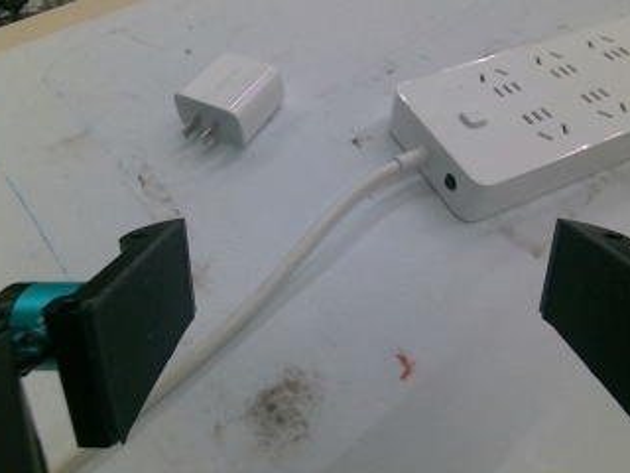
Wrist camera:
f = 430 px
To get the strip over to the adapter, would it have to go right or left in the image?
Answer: Left
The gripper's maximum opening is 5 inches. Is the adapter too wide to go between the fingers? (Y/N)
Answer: N
